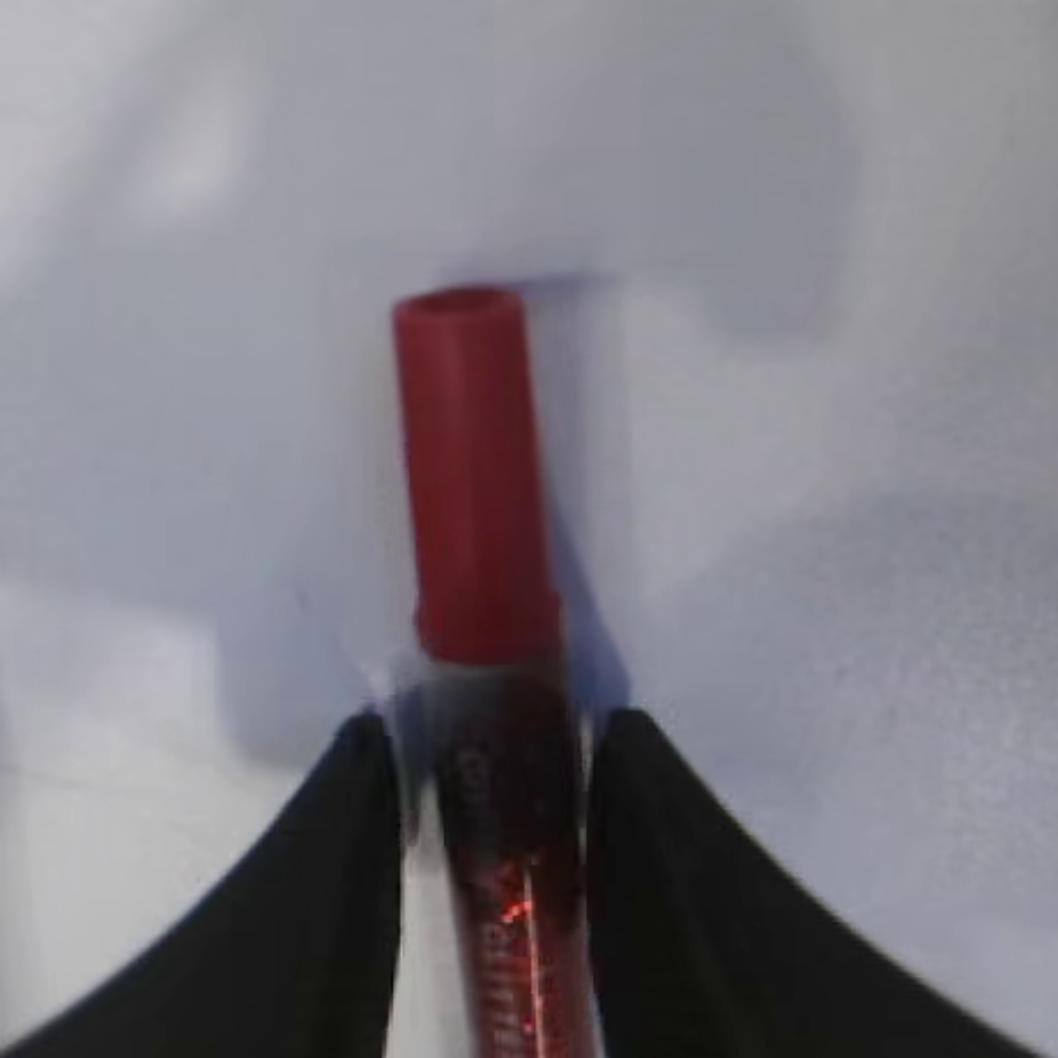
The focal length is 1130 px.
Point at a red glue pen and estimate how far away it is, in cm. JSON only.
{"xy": [477, 484], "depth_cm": 9.8}
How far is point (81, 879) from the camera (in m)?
0.12
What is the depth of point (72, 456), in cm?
10.6
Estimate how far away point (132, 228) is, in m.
0.10
